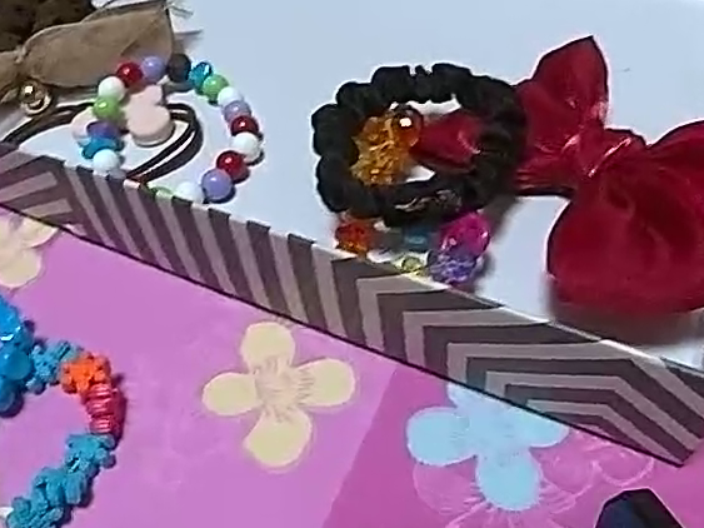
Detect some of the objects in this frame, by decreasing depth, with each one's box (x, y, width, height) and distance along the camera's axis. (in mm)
- colorful star bead bracelet: [74, 53, 189, 151]; 268 mm
- black hair scrunchie: [313, 64, 213, 162]; 194 mm
- colorful bead bracelet: [334, 103, 157, 184]; 193 mm

